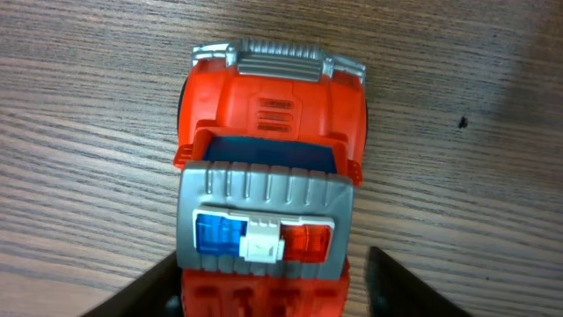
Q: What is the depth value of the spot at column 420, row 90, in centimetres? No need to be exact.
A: 12 centimetres
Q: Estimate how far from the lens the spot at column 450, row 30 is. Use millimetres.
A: 105 millimetres
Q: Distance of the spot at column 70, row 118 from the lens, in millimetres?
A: 123 millimetres
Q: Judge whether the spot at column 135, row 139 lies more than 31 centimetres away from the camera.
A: No
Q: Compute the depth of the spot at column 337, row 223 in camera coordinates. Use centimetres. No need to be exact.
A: 7 centimetres
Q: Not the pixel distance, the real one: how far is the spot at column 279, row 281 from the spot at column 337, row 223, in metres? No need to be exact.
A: 0.02 metres
